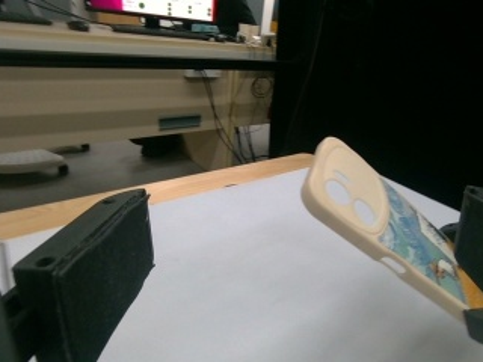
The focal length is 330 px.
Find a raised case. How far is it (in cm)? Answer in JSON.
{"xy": [379, 227], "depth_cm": 20.1}
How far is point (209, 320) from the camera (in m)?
0.28
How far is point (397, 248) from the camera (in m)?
0.20
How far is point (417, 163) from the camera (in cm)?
133.2
